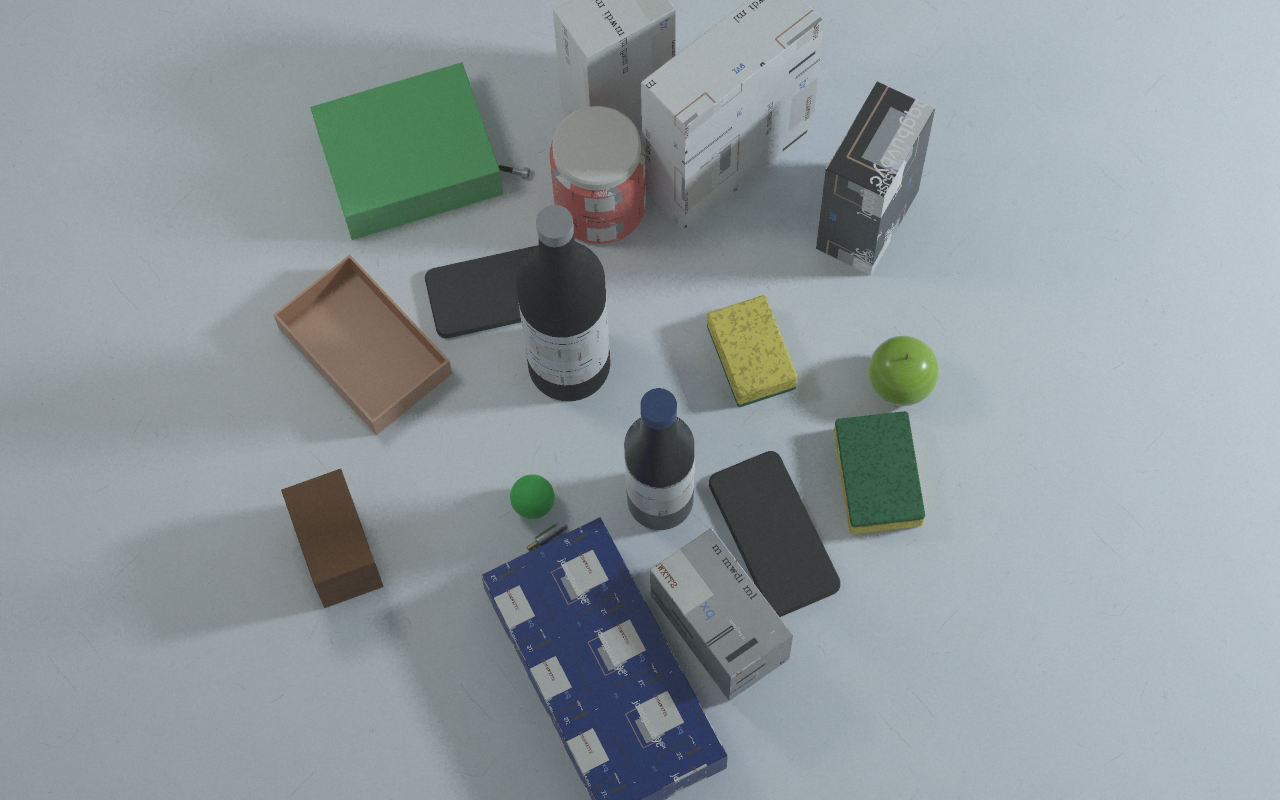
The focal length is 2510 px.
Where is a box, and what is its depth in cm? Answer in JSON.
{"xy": [720, 614], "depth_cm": 214.0}
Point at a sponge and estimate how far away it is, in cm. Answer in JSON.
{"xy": [879, 472], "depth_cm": 224.0}
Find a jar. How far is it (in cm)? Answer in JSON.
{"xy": [599, 173], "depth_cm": 224.2}
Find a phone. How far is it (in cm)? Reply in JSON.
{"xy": [774, 533], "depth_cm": 223.9}
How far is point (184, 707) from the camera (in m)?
2.196
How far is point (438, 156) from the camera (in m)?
2.335
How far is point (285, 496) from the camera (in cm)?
219.1
